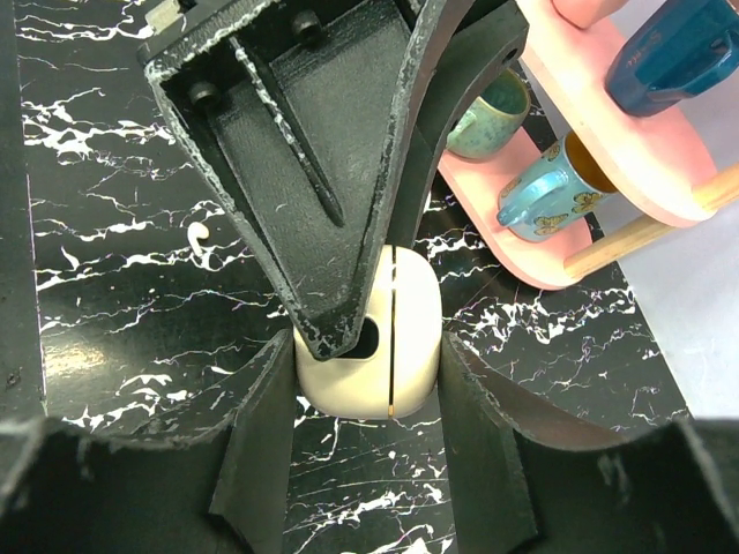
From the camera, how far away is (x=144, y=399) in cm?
35.3

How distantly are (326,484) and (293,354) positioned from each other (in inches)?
11.62

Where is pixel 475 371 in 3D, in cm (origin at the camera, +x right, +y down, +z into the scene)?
(2.3, 2.1, 10.5)

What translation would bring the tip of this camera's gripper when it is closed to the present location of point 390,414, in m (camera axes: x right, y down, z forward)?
(0.007, 0.020, -0.014)

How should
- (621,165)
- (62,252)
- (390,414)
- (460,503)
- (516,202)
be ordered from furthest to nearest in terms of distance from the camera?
1. (516,202)
2. (621,165)
3. (62,252)
4. (390,414)
5. (460,503)

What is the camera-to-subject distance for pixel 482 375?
10.2cm

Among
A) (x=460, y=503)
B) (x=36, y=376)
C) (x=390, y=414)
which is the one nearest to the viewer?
(x=460, y=503)

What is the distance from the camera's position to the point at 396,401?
132 millimetres

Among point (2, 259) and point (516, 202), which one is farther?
point (516, 202)

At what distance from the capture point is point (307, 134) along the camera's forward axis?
0.11 metres

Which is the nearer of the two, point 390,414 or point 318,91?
point 318,91

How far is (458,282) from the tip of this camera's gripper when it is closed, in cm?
39.3

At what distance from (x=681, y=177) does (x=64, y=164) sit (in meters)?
0.58

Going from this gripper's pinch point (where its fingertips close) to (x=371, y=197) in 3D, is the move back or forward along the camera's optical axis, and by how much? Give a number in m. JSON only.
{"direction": "back", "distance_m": 0.037}

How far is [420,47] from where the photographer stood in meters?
0.10

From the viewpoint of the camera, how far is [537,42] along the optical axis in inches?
16.91

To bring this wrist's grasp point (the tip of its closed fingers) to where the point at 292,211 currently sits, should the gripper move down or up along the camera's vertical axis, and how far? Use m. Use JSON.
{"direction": "up", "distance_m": 0.037}

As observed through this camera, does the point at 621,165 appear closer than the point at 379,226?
No

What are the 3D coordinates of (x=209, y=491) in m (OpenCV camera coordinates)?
(-0.023, 0.029, 0.062)

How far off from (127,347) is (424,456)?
27.9cm

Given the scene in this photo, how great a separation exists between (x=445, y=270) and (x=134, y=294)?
0.32 meters

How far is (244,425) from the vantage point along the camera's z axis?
0.08 metres

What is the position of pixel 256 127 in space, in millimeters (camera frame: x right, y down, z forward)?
(-30, -40, 116)

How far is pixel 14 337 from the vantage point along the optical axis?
335 mm

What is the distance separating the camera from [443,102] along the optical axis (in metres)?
0.15

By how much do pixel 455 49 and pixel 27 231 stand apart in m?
0.38

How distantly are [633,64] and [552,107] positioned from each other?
340 mm
